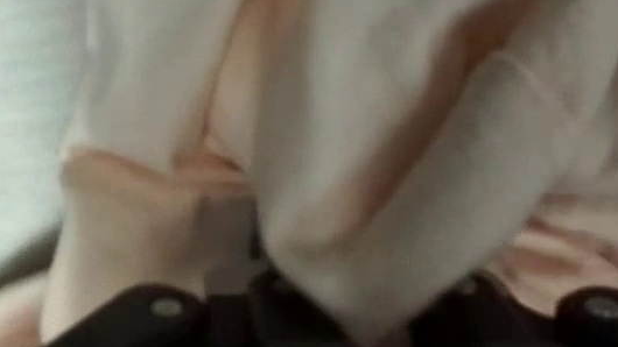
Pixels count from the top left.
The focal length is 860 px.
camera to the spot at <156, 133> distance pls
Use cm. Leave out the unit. 14.2
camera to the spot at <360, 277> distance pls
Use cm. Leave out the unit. 13.3
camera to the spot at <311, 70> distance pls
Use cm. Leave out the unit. 13.0
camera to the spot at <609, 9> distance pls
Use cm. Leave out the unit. 13.7
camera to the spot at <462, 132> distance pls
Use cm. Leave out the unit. 13.6
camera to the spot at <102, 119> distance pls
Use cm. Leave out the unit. 14.4
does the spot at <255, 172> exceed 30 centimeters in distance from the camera no
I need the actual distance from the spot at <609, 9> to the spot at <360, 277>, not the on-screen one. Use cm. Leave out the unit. 5.5
